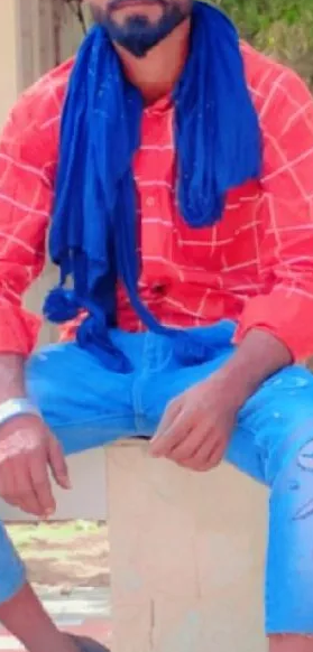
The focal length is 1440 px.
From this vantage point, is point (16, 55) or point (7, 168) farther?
point (16, 55)

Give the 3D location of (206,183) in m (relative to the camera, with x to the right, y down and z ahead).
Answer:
(0.10, -0.27, 2.72)

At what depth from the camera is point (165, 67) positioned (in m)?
2.83

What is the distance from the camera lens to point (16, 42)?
21.4ft

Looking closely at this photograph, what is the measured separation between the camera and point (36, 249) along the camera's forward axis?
9.36 feet

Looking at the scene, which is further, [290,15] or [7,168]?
[290,15]

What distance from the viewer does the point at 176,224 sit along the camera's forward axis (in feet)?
9.22

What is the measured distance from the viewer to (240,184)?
107 inches

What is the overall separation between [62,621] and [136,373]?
1.95 metres

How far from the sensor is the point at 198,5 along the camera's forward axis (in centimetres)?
291

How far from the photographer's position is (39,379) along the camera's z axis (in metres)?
2.73

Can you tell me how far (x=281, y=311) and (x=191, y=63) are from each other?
1.87 feet

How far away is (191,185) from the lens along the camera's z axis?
273 centimetres

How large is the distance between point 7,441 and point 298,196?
0.71m

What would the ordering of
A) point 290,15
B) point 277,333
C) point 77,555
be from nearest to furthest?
point 277,333
point 77,555
point 290,15

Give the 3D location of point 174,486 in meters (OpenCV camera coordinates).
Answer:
(0.04, 0.32, 2.91)

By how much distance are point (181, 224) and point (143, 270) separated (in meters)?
0.12

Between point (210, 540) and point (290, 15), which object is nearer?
point (210, 540)

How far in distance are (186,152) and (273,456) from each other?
2.20 feet

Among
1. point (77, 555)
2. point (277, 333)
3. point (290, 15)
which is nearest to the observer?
point (277, 333)

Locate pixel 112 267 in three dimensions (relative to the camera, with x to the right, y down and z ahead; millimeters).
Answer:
(-86, -116, 2842)

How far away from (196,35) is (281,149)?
12.7 inches

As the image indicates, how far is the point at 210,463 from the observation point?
2485mm
